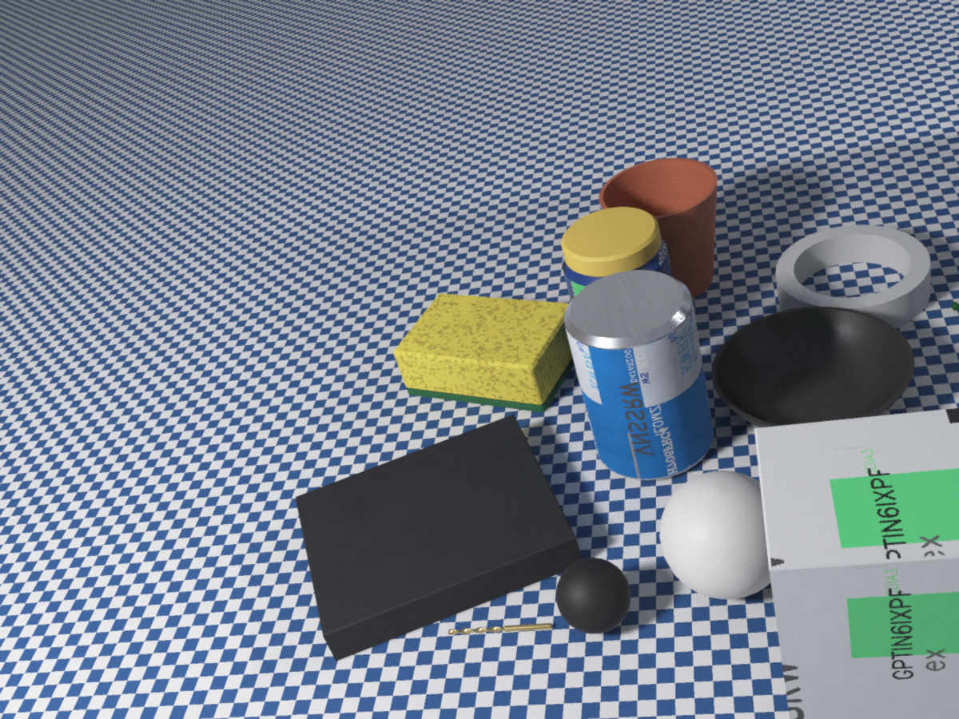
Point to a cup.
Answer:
[669,196]

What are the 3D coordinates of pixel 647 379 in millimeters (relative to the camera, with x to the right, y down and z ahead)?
(95, 11, 619)

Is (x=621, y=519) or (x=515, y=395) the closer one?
(x=621, y=519)

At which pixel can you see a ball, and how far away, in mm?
[717, 535], 548 mm

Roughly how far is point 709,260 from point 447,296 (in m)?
0.192

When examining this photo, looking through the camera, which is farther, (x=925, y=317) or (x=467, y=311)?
(x=467, y=311)

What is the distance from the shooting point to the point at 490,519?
25.40 inches

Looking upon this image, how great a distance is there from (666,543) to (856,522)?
0.705 ft

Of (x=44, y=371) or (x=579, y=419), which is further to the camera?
(x=44, y=371)

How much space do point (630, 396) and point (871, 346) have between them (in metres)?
0.176

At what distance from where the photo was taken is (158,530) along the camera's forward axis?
75.1 centimetres

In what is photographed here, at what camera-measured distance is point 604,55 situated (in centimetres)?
119.9

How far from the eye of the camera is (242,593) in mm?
682

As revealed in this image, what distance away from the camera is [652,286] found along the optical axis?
0.639 meters

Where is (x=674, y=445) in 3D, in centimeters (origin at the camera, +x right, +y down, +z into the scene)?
(11.5, 5.1, 65.1)

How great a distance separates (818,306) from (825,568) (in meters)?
0.403

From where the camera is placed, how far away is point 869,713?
395 mm

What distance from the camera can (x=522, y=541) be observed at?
24.61 inches

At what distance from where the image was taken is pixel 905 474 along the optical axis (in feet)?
1.221
